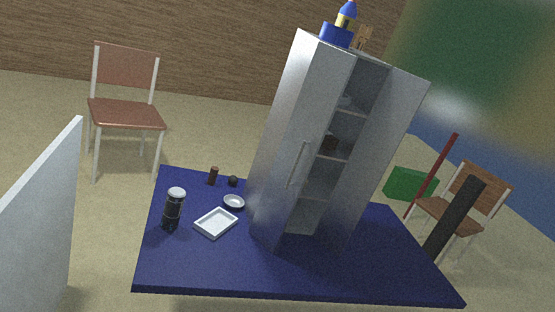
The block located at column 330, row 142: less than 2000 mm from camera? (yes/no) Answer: yes
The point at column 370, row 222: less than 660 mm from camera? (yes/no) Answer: no
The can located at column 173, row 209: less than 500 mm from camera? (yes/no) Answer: no
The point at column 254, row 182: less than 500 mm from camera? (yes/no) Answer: no
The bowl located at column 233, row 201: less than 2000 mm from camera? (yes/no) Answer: yes
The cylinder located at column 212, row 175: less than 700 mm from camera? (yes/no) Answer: no
